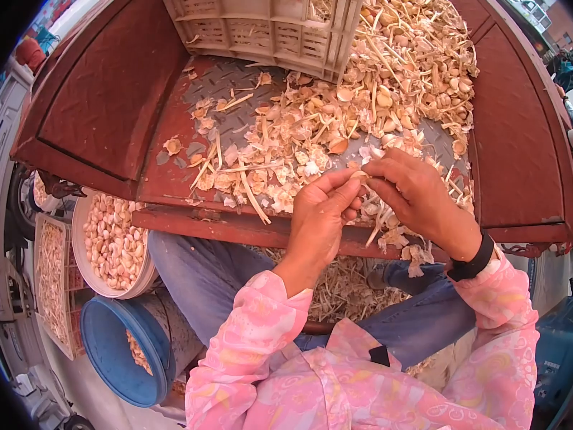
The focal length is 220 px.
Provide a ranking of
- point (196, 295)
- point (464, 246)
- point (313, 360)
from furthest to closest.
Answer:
1. point (196, 295)
2. point (313, 360)
3. point (464, 246)

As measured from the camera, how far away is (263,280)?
0.744 feet

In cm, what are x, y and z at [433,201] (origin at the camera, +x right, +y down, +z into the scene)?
(14.0, -1.4, 17.7)

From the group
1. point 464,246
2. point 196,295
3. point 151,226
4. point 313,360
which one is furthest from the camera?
point 196,295

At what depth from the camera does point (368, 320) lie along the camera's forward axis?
1.243ft

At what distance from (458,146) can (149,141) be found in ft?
1.841

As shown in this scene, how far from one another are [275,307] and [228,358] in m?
0.090

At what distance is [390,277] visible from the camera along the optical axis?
557 mm

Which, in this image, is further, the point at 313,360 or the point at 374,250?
the point at 374,250

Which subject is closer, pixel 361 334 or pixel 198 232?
pixel 198 232

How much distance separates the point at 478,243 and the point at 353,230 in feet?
0.679

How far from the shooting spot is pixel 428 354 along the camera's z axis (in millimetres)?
271

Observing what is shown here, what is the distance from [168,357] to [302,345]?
319mm

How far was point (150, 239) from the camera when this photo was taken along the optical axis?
339mm

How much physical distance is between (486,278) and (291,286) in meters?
0.228

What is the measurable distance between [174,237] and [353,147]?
1.072 ft

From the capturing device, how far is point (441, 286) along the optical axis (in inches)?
12.16

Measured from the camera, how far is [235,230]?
0.302 metres

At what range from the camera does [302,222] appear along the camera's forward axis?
225 mm

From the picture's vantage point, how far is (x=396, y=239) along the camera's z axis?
31.0 centimetres

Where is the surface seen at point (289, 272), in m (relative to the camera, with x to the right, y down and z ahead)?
(0.002, 0.057, 0.216)

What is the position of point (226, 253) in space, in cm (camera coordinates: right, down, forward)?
(-12.0, 7.5, 42.5)

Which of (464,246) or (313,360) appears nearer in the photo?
(464,246)
